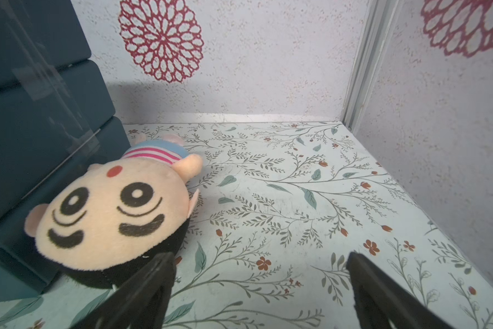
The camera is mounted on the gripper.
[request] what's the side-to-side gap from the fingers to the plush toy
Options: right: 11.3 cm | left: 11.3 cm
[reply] left: 11.3 cm
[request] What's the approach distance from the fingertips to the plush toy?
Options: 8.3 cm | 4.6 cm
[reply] 4.6 cm
